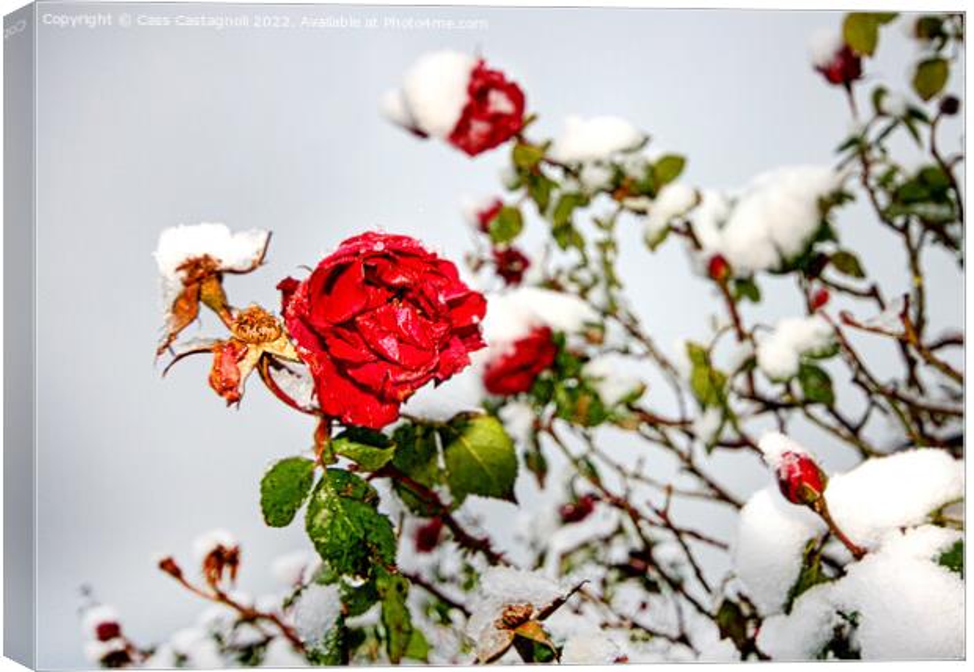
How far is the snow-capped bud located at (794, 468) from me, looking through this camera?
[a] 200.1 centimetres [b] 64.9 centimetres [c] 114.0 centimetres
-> [b]
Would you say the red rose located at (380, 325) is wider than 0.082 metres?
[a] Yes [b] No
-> [b]
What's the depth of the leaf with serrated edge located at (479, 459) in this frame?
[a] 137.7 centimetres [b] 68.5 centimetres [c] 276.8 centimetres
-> [b]
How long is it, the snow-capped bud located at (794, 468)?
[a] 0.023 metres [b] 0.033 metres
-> [b]
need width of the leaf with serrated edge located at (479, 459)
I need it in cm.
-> 2.9 centimetres.
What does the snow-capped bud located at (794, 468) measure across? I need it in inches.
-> 0.6 inches.
